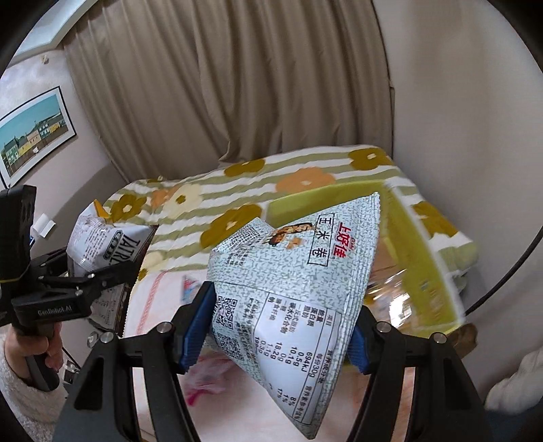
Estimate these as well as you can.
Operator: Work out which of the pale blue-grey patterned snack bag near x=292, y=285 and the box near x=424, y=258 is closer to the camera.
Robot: the pale blue-grey patterned snack bag
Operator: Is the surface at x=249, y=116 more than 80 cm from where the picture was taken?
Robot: yes
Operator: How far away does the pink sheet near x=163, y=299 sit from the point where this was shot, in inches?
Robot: ~17.7 in
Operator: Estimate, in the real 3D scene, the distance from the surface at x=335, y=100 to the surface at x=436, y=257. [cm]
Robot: ~128.5 cm
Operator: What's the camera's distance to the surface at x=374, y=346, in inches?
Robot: ~2.5 in
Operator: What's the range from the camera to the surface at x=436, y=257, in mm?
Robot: ~212 mm
